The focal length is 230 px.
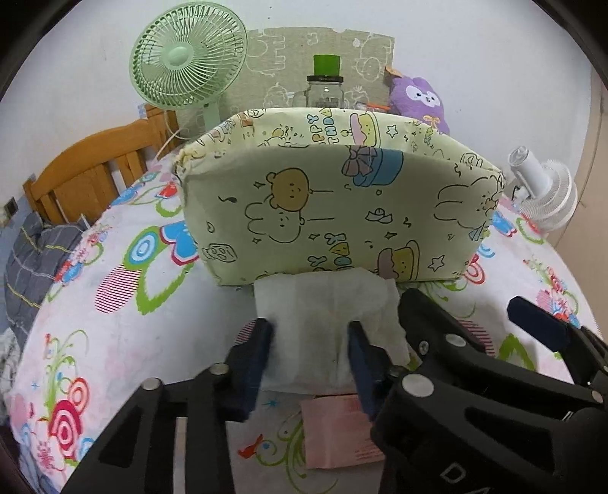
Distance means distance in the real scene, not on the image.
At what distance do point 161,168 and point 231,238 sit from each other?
38.5 centimetres

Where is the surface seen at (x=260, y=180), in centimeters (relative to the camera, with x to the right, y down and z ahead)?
(-2.0, -3.8, 9.9)

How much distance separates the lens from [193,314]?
0.148m

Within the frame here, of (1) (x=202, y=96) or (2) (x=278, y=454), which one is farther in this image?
(1) (x=202, y=96)

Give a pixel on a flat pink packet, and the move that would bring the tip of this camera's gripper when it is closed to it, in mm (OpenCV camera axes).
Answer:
[334, 429], offset (14, 46, -36)

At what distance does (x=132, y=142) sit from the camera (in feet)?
1.467

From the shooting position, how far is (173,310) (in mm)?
149

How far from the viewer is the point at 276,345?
106mm

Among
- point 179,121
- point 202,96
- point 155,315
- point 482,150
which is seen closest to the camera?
point 155,315

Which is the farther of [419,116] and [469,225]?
[419,116]

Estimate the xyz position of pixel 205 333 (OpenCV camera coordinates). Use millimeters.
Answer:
(-65, 44, 138)

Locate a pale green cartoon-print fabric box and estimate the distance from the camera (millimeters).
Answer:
[342, 213], 116 millimeters

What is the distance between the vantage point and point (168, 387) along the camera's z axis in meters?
0.064

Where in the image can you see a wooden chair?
[87,171]

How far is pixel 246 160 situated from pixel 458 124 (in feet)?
2.326

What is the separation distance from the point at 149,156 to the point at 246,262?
646mm

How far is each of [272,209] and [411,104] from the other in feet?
1.594

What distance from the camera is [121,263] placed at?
0.183 metres

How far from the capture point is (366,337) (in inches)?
3.72

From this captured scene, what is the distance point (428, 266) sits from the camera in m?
0.147

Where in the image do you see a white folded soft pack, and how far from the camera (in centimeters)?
(322,304), 11.5 centimeters
